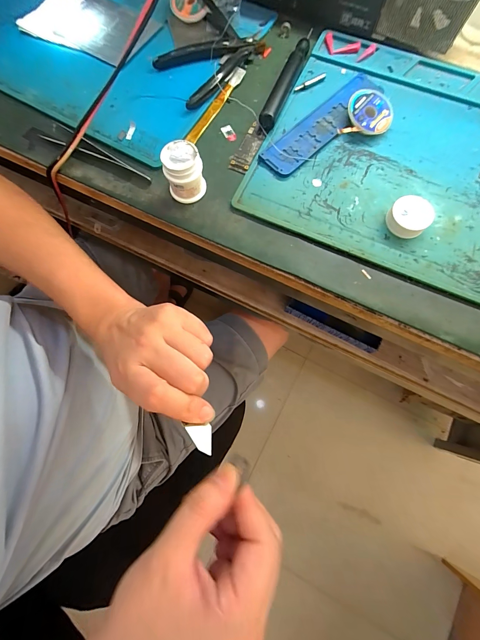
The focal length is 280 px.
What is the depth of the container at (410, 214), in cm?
24.2
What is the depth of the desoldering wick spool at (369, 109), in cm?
26.5
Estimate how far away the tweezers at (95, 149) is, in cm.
27.6
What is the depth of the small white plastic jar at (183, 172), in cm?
24.8
